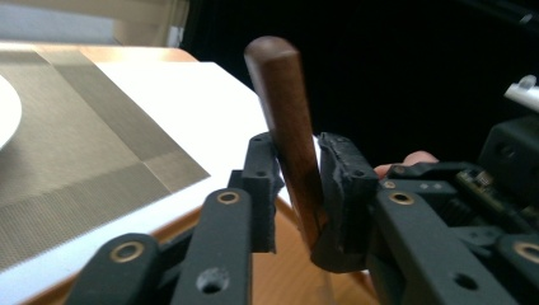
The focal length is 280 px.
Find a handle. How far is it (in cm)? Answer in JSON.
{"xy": [272, 56], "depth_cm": 9.2}
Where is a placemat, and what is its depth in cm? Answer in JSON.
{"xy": [92, 162], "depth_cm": 26.1}
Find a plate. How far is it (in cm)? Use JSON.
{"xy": [10, 101], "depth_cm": 23.1}
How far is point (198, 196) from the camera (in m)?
0.28
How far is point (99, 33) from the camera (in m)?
2.02
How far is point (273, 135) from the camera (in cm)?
9.6
